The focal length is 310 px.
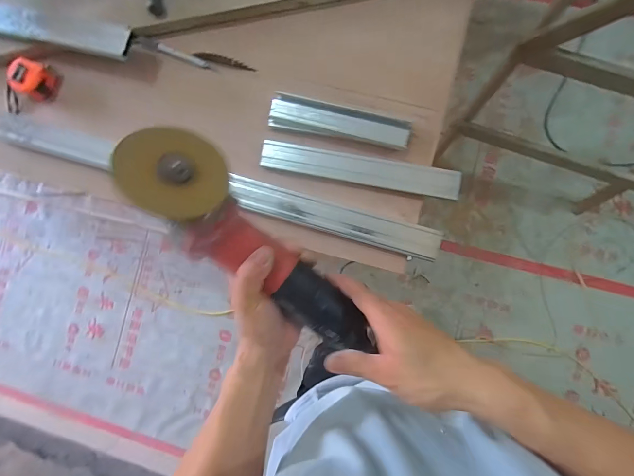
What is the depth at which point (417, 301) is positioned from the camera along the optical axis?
125.4 cm

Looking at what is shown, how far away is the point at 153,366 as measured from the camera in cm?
134.9

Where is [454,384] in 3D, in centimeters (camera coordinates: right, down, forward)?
(11.2, 11.8, 25.4)

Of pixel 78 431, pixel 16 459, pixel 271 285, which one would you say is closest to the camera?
pixel 271 285

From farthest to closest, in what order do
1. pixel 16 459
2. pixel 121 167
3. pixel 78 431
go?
pixel 78 431 > pixel 16 459 > pixel 121 167

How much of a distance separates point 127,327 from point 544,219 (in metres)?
1.760

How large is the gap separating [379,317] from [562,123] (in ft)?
4.428

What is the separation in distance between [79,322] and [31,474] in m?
0.530

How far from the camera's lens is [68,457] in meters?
1.163

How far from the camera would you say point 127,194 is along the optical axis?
0.830 feet

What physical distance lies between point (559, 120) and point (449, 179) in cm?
102.3

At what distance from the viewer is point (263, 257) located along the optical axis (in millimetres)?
292

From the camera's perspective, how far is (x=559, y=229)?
3.926 ft

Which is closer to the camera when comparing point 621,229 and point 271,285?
point 271,285

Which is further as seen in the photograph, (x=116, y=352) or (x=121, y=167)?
(x=116, y=352)

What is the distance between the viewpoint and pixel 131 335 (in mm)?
1342

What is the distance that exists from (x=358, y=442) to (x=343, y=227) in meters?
0.342

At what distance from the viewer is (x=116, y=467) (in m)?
1.165

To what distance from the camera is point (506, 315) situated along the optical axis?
121.3 cm

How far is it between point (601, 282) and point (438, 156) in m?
0.776

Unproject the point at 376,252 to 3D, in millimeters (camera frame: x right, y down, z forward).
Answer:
(104, 25, 554)

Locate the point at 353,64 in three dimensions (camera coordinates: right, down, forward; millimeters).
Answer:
(66, -310, 560)

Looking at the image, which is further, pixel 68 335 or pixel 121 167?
pixel 68 335
